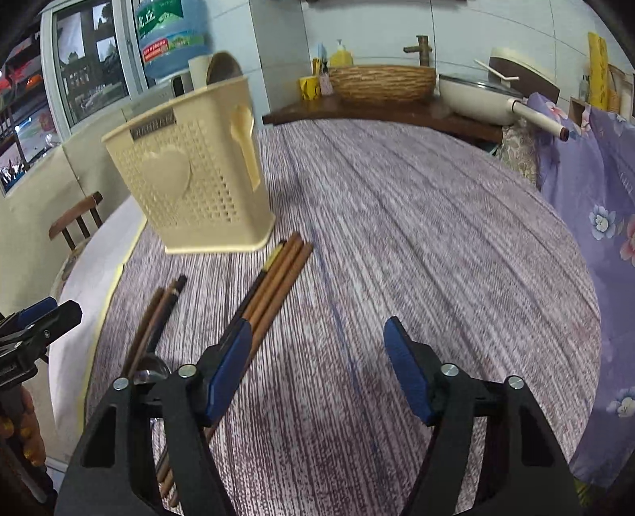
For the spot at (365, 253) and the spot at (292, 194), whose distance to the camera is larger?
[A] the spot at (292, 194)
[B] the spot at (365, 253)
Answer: [A] the spot at (292, 194)
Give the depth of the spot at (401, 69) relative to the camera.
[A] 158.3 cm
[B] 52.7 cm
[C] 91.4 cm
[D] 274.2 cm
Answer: [B] 52.7 cm
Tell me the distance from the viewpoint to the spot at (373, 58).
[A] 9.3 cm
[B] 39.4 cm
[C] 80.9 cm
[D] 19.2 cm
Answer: [C] 80.9 cm
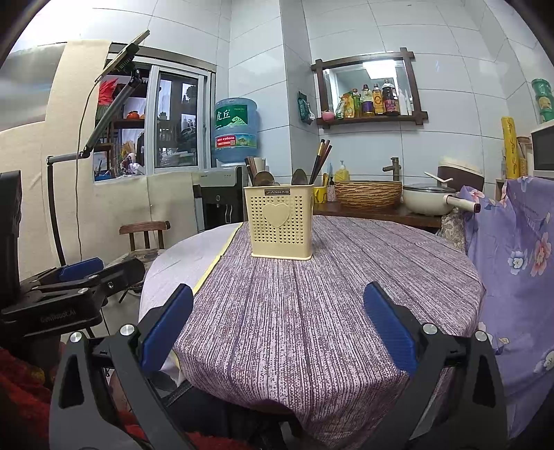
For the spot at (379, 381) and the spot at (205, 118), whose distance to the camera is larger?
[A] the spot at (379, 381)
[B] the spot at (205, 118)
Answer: [B] the spot at (205, 118)
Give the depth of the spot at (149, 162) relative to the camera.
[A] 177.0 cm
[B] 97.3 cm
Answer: [B] 97.3 cm
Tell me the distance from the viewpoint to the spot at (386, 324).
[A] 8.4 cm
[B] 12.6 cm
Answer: [A] 8.4 cm
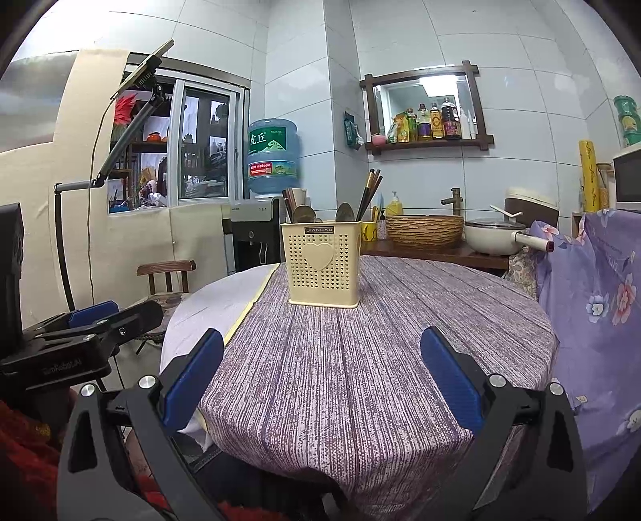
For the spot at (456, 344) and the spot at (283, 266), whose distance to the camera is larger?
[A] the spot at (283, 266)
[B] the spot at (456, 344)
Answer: [A] the spot at (283, 266)
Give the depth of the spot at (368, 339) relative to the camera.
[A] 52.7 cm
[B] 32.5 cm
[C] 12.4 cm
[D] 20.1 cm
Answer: [B] 32.5 cm
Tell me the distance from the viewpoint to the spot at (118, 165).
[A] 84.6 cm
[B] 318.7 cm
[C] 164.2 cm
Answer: [A] 84.6 cm
